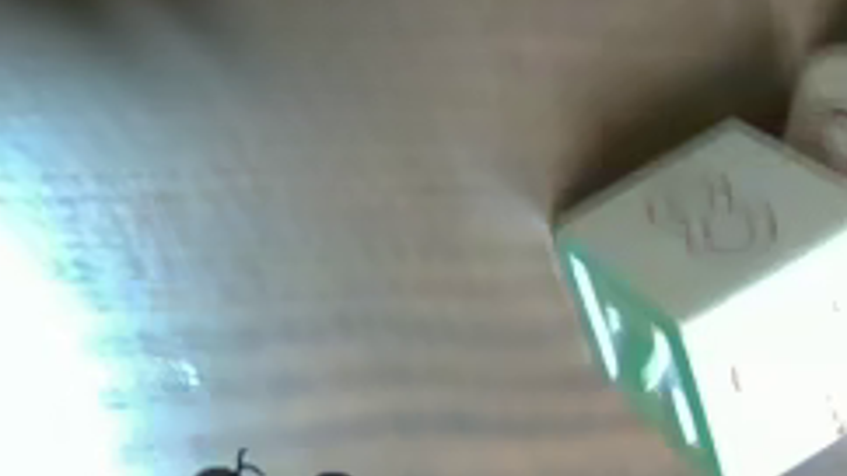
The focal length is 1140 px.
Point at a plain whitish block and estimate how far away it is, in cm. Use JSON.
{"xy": [729, 253], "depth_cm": 13.6}
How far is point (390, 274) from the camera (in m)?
0.149
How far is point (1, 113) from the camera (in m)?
0.125
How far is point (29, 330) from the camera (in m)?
0.135
